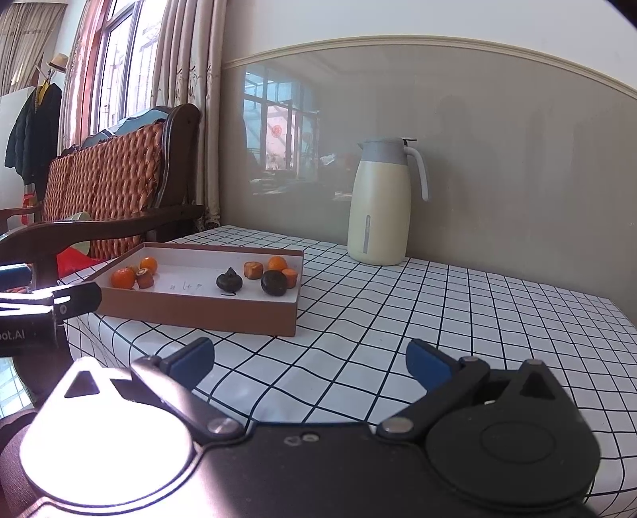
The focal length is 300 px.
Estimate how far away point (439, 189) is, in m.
0.640
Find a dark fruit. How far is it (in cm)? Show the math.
Pixel: (273, 281)
Edges: (260, 283), (287, 283)
Size in pixels = 287 - 260 = 27 px
Actual size ≈ 4.1 cm
Distance = focal length × actual size / size in pixels = 300 × 4.1 / 27 = 45.6 cm
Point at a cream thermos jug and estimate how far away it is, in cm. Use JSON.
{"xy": [381, 197], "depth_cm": 57.5}
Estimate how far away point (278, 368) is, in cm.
29.8
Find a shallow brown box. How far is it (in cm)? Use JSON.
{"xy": [184, 295], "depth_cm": 34.2}
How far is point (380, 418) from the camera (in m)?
0.234
